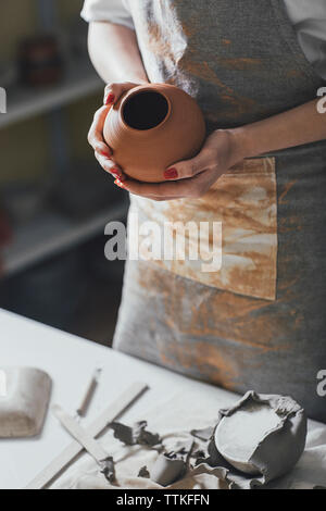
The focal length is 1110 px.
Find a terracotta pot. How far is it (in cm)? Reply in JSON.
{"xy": [153, 131], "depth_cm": 149.1}
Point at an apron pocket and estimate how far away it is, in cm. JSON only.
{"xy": [217, 231], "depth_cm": 164.6}
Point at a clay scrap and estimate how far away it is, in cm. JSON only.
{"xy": [258, 439], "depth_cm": 144.9}
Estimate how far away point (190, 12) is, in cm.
155.7
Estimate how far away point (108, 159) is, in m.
1.542
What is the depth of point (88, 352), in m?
1.733
